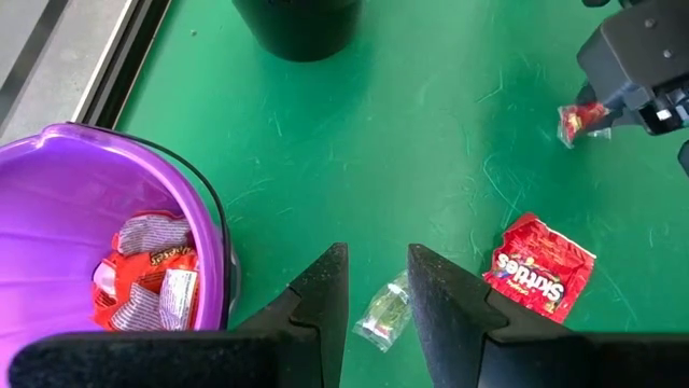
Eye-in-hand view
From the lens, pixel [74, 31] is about 128 centimetres away.
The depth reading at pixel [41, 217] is 22 centimetres.
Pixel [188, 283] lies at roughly 24 centimetres from the camera.
